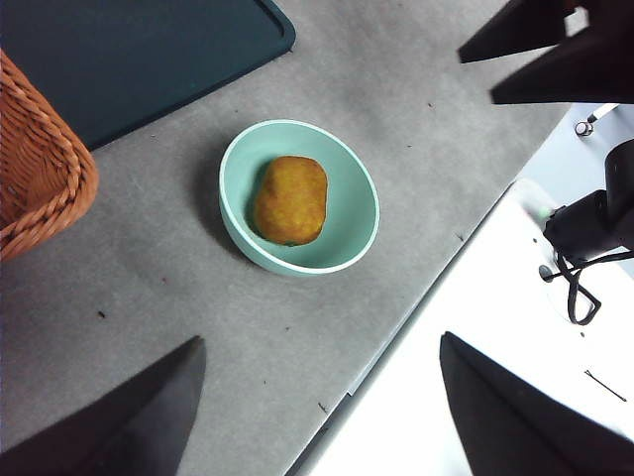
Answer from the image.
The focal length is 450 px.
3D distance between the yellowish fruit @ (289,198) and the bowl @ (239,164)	4.7 cm
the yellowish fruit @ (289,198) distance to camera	32.1 cm
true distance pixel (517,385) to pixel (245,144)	27.1 cm
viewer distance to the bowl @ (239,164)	33.1 cm
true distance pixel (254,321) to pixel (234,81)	21.4 cm
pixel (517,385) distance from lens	9.1 cm
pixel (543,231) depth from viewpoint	49.6 cm
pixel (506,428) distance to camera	8.6 cm
